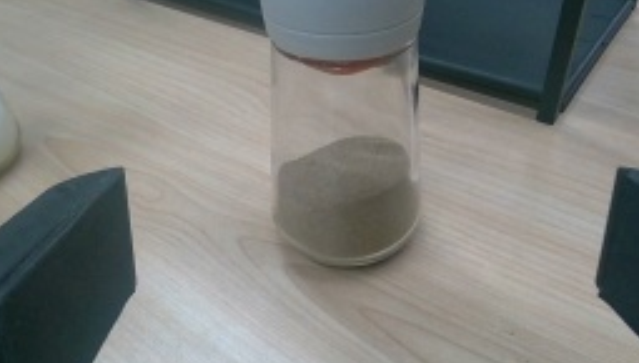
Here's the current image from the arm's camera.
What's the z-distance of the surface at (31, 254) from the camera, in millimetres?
68 mm or so.

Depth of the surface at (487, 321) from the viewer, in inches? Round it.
Around 9 in.

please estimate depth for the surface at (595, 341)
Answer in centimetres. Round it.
That's 22 cm.

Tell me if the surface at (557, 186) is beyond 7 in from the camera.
yes

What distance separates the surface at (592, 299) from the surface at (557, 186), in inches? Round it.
It's about 3 in.

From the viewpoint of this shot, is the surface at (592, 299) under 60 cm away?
yes

